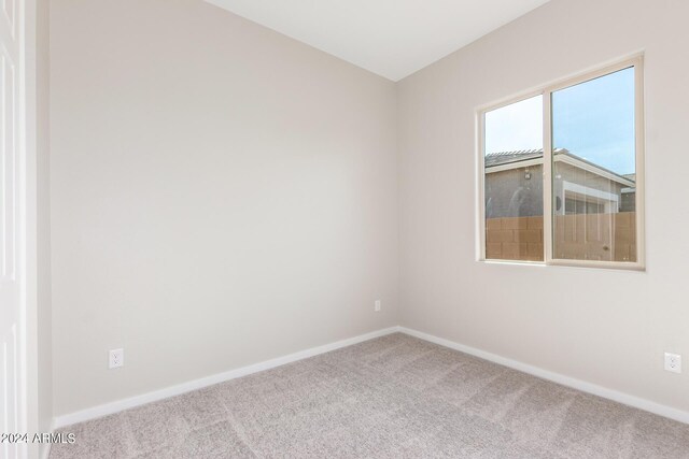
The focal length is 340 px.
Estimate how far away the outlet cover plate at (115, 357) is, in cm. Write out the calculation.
Edges: (115, 348), (115, 368)
Actual span ≈ 12.4 cm
Span in pixels = 368 - 348 = 20 px
Depth = focal length · actual span / span in pixels = 340 · 12.4 / 20 = 210.8 cm
